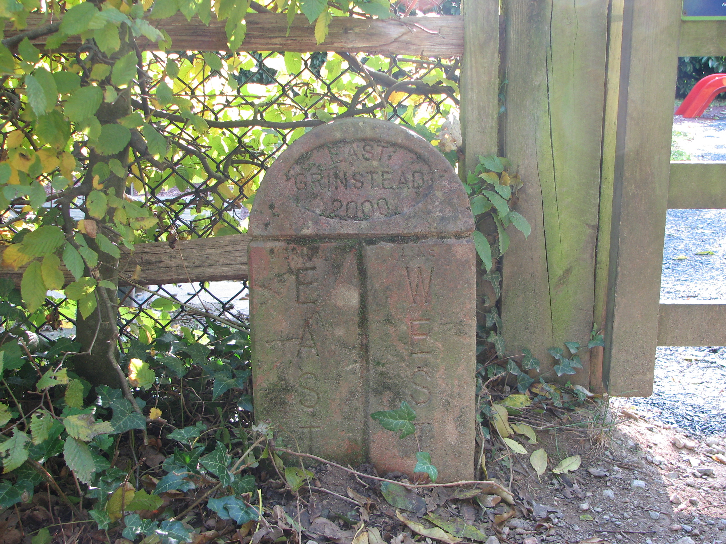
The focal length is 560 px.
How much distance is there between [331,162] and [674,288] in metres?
3.32

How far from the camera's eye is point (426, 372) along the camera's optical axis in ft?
5.99

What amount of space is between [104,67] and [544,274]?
1.72m

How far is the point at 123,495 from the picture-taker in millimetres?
1596

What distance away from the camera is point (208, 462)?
1.71m

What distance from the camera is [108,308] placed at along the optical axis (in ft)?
6.28

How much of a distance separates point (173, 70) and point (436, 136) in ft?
3.32

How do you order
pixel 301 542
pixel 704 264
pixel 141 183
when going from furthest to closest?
pixel 704 264
pixel 141 183
pixel 301 542

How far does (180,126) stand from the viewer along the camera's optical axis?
219 centimetres

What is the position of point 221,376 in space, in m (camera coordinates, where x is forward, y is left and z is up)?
(2.01, 0.51, -0.38)

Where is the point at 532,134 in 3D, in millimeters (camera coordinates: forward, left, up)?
(2156, -655, 532)

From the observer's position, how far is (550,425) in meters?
2.20

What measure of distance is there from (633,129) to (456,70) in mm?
731

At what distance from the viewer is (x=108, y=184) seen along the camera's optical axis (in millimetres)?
2006

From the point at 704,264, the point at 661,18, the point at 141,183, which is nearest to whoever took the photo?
the point at 661,18

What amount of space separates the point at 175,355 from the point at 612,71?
2.01 m

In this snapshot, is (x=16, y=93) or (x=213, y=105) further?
(x=213, y=105)

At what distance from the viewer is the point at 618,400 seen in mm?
2525

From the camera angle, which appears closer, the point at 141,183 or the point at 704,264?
the point at 141,183

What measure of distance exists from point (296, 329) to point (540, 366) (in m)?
1.15

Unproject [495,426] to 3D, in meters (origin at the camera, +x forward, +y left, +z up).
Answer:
(2.13, -0.51, -0.59)

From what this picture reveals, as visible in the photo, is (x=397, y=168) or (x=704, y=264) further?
(x=704, y=264)

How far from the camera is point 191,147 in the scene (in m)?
2.24
